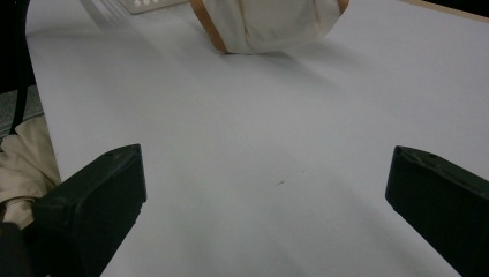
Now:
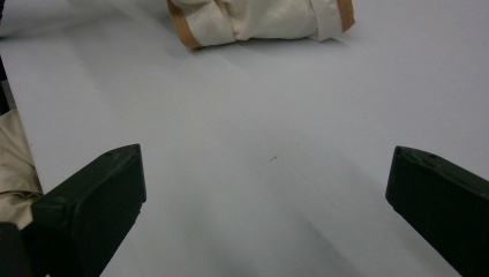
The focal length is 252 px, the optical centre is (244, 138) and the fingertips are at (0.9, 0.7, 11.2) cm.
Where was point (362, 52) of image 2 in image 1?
[364, 82]
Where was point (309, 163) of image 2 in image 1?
[313, 189]
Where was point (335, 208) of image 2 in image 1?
[335, 232]
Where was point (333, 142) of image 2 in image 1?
[336, 171]
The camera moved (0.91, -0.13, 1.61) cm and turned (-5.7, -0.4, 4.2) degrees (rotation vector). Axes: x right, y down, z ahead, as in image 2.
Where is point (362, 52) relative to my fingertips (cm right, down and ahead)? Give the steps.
Same point in image 1: (364, 82)
Lens distortion: small
Corrected for the turn = (364, 82) rotated by (5.7, 0.4, -4.2) degrees = (364, 46)
Parallax in y = 46 - 52 = -6 px, too small to triangulate
Estimated depth ≈ 21.4 cm
Right of the camera ≈ 10.2 cm
Down from the camera ≈ -7.3 cm
Offset = (right, down, depth) - fingertips = (10.2, -7.3, 21.4) - (0.9, 0.7, 11.2) = (9.3, -8.0, 10.2) cm
Would closing now pinch that exact spot? no
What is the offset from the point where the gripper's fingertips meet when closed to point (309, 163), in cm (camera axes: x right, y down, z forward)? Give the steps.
Same point in image 1: (313, 189)
Lens distortion: small
Corrected for the turn = (313, 189) rotated by (5.7, 0.4, -4.2) degrees = (317, 158)
Parallax in x = 317 - 309 = 8 px, too small to triangulate
Estimated depth ≈ 15.2 cm
Right of the camera = (x - centre x) · depth / focal length = (309 - 244) · 15.2 / 252 = 3.9 cm
Down from the camera = (y - centre y) · depth / focal length = (163 - 138) · 15.2 / 252 = 1.5 cm
Offset = (right, down, depth) - fingertips = (3.9, 1.5, 15.2) - (0.9, 0.7, 11.2) = (3.0, 0.8, 4.0) cm
Would closing now pinch that exact spot? no
